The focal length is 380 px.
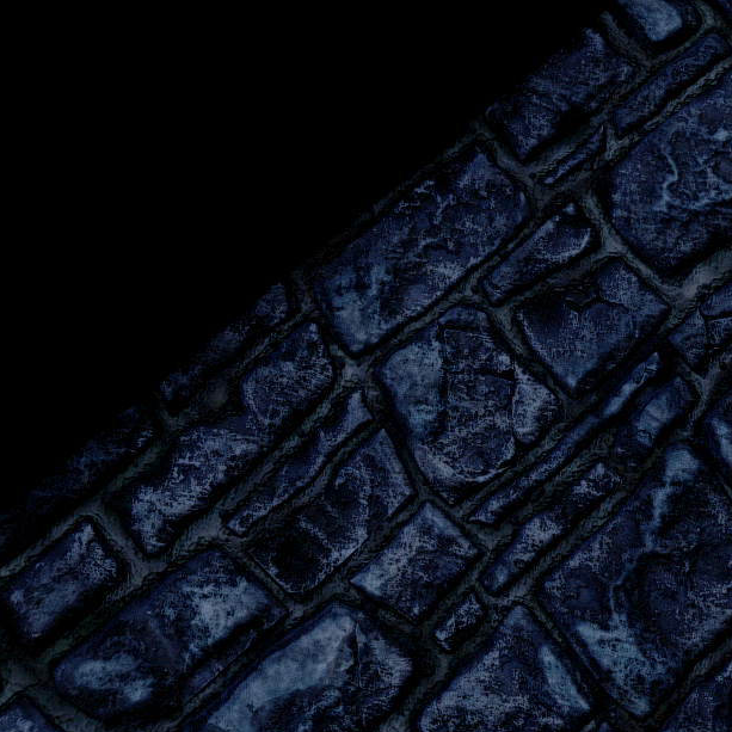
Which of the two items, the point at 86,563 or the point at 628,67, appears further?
the point at 628,67

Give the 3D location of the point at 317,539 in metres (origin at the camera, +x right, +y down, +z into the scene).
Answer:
(-0.23, 0.82, 1.80)

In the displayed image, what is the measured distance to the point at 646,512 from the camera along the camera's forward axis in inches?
73.6

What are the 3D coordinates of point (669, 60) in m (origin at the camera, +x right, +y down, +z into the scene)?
(1.64, -1.65, 2.11)

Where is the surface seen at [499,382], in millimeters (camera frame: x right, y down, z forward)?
(662, 82, 1906)

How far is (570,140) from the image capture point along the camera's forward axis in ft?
6.71

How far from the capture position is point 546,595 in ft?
5.95

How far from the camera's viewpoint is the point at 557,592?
5.96 ft

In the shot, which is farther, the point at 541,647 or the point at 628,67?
the point at 628,67

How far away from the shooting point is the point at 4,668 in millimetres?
1537

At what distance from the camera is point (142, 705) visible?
1.66 m

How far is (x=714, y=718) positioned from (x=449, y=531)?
1494 mm

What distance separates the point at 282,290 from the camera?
1.91 meters

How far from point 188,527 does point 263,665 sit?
0.72 metres

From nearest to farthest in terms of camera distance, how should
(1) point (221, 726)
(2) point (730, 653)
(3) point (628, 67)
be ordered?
(1) point (221, 726), (2) point (730, 653), (3) point (628, 67)

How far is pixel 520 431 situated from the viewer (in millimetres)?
1885

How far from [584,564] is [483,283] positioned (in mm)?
1445

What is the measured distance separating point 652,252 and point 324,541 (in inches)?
86.8

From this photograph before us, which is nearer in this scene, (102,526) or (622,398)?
(102,526)

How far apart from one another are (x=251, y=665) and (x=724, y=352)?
276 centimetres

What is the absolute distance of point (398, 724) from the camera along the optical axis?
68.2 inches

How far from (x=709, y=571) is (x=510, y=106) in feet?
8.31

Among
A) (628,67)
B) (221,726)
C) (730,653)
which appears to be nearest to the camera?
(221,726)
